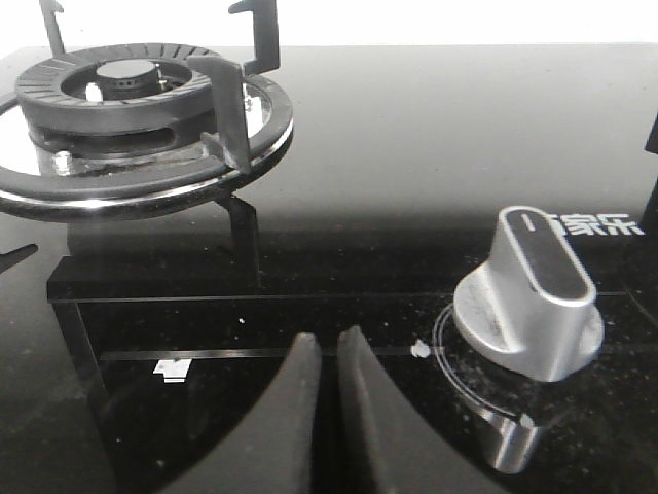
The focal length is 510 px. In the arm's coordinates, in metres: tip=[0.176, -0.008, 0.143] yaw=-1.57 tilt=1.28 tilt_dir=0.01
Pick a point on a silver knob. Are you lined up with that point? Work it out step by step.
Silver knob: pixel (526, 313)
Where the gripper would land if lowered vertically: (325, 443)
Gap right in the picture: about 0.052 m
Gap up in the picture: about 0.020 m
Picture right, in the arm's axes = (cos(yaw), sin(yaw)) = (cos(-1.57), sin(-1.57)) = (0.001, -1.000)
Picture up, in the arm's axes = (-sin(yaw), cos(yaw)) = (1.000, 0.001)
Move = gap right * picture right + gap up * picture up = 0.052 * (0.001, -1.000) + 0.020 * (1.000, 0.001) = (0.020, -0.052) m
Target = tip + move = (0.176, -0.008) + (0.020, -0.052) = (0.196, -0.060) m
Distance to move = sqrt(0.020^2 + (-0.052)^2) = 0.056 m
Lined up (within 0.02 m)? 0.056 >= 0.02, so no
